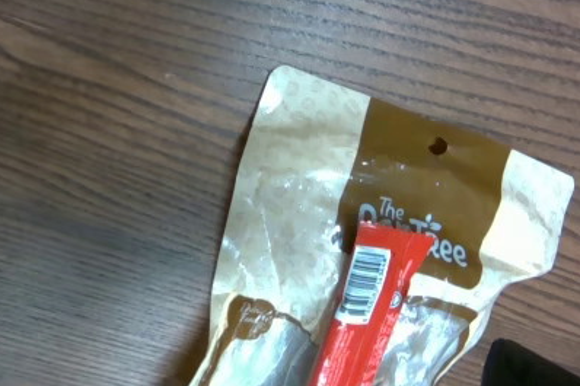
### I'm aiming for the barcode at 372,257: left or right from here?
Right, I think.

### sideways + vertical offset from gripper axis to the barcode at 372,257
It's 2.3 inches right and 1.3 inches down.

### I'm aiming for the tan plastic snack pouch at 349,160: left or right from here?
Right, I think.

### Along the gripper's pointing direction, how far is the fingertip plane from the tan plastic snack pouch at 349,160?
Around 4.5 inches to go.

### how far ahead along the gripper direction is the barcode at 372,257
Roughly 3.5 inches ahead of the tips.

